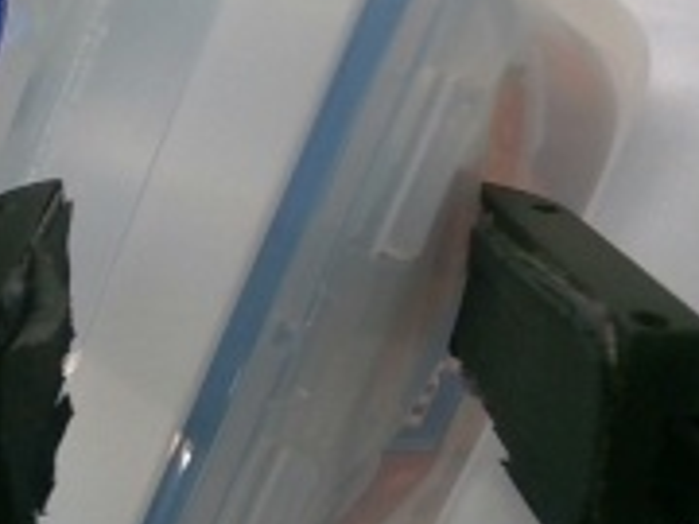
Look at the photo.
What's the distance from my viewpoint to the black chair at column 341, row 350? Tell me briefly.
No black chair in view, so I can't say.
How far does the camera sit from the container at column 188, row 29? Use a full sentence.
Seen from the camera, the container at column 188, row 29 lies at a depth of 122mm.
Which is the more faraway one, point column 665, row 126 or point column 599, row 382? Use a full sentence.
Of the pair point column 665, row 126 and point column 599, row 382, the one farther out is point column 665, row 126.
